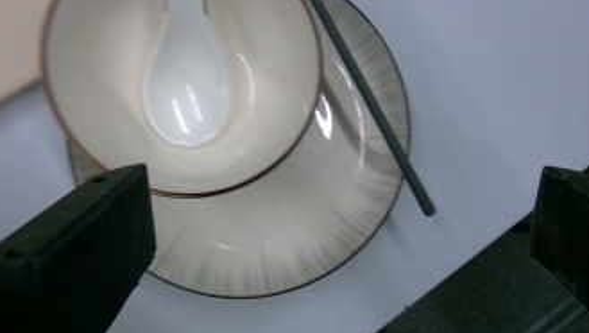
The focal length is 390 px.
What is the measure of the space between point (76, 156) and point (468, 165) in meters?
0.235

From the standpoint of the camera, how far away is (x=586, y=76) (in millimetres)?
271

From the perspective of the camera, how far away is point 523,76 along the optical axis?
0.866ft

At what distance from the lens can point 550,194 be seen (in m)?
0.083

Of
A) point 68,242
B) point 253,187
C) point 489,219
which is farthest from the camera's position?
point 489,219

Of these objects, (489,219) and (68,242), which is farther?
(489,219)

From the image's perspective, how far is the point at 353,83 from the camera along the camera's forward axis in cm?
23.5

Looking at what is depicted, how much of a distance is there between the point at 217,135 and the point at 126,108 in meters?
0.047

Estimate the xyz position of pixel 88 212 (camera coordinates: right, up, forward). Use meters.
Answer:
(-0.036, -0.008, 0.069)

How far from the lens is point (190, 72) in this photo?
0.649 ft

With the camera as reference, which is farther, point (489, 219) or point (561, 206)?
point (489, 219)

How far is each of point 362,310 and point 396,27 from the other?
7.29 inches

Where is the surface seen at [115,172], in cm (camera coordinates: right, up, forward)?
(-3.8, -0.1, 8.4)

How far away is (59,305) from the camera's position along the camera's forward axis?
0.061 m

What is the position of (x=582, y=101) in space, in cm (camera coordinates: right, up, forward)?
(20.8, 4.7, 27.1)

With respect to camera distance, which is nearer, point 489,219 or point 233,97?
point 233,97

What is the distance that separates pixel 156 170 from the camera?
186mm

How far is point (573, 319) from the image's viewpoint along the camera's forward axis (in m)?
1.062

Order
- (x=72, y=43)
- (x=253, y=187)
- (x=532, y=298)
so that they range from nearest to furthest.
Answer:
(x=72, y=43) < (x=253, y=187) < (x=532, y=298)

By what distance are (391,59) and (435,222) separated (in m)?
0.113

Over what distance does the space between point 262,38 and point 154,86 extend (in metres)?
0.060

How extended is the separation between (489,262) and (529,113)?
889 millimetres

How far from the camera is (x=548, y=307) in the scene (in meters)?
1.053
